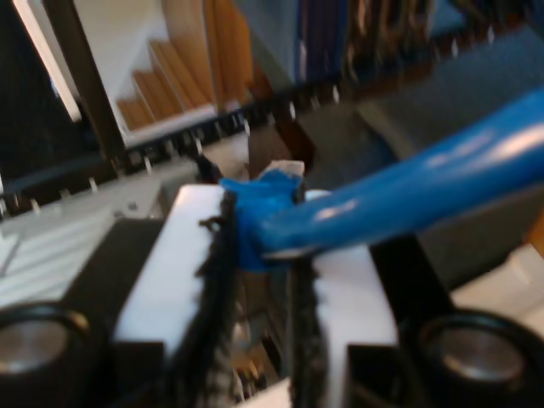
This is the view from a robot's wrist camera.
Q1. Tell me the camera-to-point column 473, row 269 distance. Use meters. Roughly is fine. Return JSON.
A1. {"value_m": 1.7}

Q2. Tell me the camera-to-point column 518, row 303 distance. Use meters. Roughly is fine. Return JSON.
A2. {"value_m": 1.7}

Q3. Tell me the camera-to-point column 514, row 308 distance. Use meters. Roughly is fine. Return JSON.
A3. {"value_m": 1.7}

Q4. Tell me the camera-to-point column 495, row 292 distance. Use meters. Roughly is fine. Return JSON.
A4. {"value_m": 1.8}

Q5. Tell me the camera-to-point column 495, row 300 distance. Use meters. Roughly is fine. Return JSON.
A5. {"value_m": 1.7}

